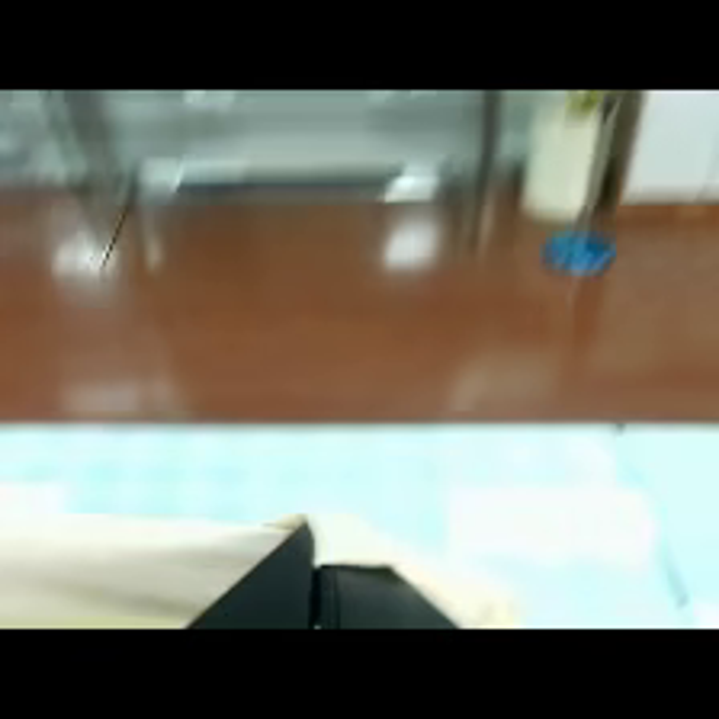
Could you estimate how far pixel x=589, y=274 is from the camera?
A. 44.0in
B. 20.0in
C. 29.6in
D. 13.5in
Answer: A.
